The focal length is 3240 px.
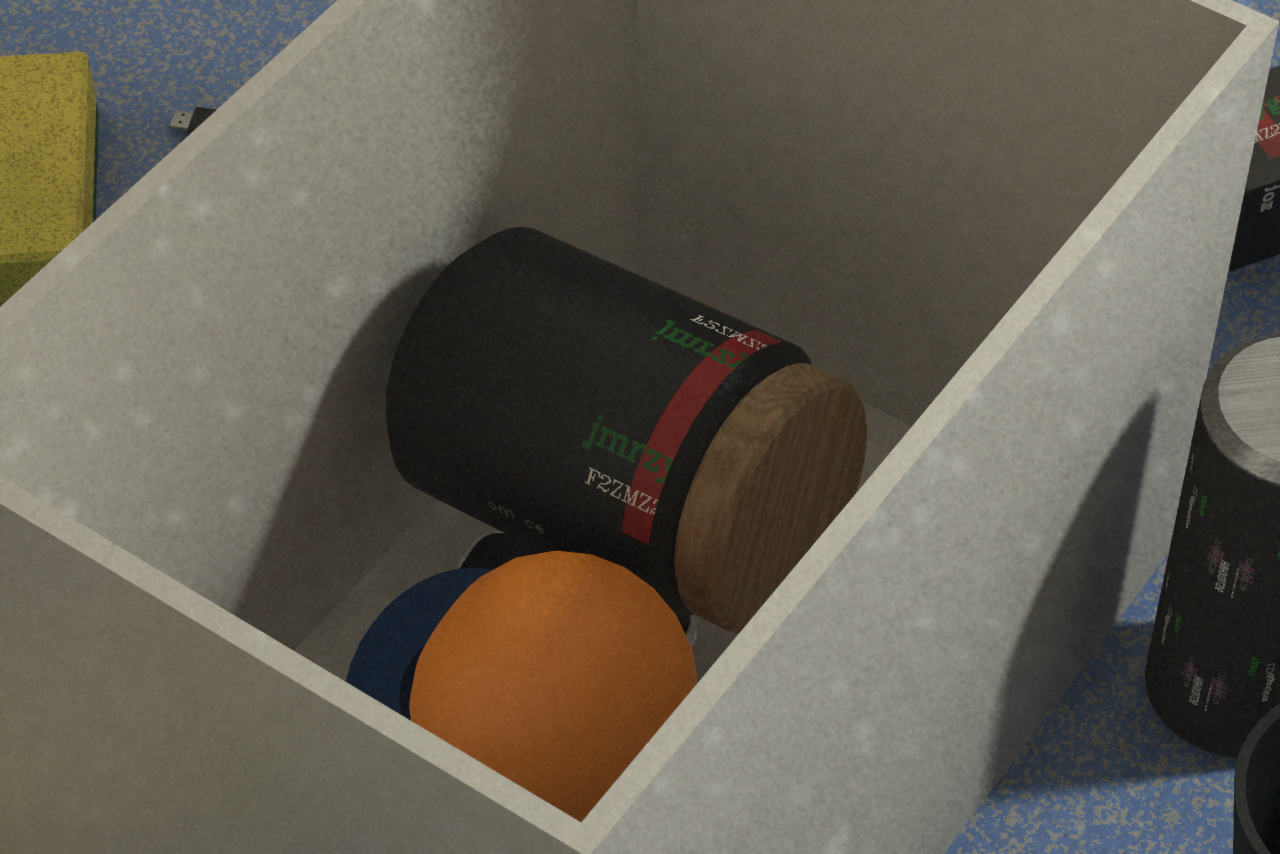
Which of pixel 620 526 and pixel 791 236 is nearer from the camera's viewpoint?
pixel 620 526

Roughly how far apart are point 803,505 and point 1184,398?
118 mm

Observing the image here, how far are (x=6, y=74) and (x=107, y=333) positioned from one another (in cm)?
31.2

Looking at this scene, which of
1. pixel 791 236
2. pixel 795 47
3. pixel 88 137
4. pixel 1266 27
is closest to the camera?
pixel 1266 27

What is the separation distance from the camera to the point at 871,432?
101.3cm

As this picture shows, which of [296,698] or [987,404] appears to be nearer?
[296,698]

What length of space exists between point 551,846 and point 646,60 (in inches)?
14.27

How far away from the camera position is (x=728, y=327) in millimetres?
875

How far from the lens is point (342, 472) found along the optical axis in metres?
0.933

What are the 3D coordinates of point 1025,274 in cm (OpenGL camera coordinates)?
(11.1, 4.4, -93.2)

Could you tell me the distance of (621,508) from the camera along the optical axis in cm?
85.8

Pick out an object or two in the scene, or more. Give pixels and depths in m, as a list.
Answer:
- jar [621,423]: 0.857 m

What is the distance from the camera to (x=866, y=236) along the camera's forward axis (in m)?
0.964

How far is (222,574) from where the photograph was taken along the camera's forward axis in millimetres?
899

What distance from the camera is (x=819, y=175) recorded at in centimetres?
95.9

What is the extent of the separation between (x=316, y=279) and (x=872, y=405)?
0.731 feet

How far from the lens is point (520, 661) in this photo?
786 millimetres

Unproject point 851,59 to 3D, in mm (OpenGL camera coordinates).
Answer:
(60, 104, -915)
